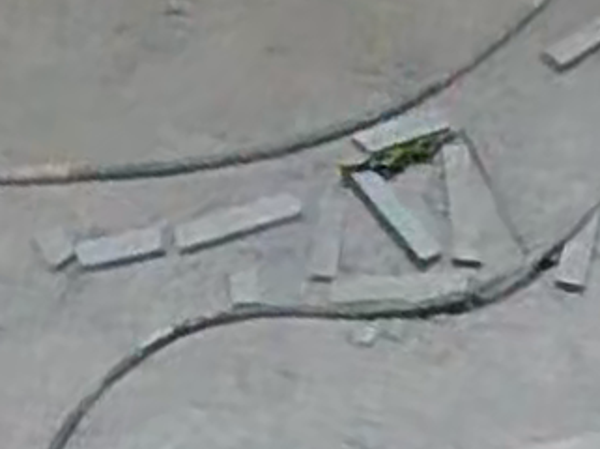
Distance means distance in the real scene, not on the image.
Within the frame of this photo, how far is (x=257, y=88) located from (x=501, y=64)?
17.1cm

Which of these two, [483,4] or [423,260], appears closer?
[423,260]

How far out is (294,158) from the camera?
0.893 metres

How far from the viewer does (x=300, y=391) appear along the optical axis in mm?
821

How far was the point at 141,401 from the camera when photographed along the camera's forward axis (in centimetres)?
80.7

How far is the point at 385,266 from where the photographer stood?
0.869 meters

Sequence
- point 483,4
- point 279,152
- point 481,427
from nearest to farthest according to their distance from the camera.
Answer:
1. point 481,427
2. point 279,152
3. point 483,4

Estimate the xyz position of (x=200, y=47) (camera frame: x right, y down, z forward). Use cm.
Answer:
(-6.9, -12.3, 94.2)

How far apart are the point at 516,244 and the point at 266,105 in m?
0.188

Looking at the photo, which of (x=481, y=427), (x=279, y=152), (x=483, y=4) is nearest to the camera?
(x=481, y=427)

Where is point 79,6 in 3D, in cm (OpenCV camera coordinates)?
(-15.3, -15.1, 93.2)

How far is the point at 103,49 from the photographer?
937 millimetres

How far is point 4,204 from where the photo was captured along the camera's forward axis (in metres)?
0.865

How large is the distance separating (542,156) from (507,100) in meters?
0.048

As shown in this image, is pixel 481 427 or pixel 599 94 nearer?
pixel 481 427

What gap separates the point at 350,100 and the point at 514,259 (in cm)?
15.4

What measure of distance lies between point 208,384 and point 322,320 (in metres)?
0.082

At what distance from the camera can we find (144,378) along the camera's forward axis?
2.675 ft

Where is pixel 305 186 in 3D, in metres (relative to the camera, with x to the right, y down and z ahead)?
(0.004, -0.025, 0.884)

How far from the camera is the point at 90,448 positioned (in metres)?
0.790

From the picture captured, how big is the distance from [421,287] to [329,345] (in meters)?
0.074

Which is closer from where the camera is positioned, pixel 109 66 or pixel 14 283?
pixel 14 283

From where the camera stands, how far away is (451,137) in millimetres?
915
